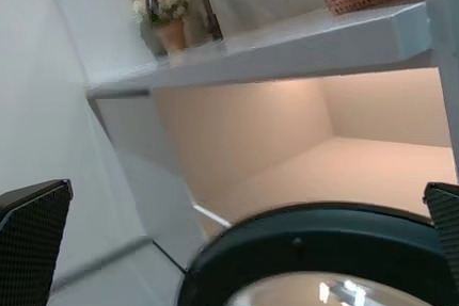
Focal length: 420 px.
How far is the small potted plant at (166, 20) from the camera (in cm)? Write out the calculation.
Real span ≈ 18.9 cm
Endpoints: (138, 20), (183, 20)
Span in the image = 183 − 138 = 45 px
Distance from the camera = focal length × real span ÷ span in the image = 420 × 18.9 ÷ 45 = 176.4 cm
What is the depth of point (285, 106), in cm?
116.8
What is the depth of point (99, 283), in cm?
169.1
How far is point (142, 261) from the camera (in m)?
1.752
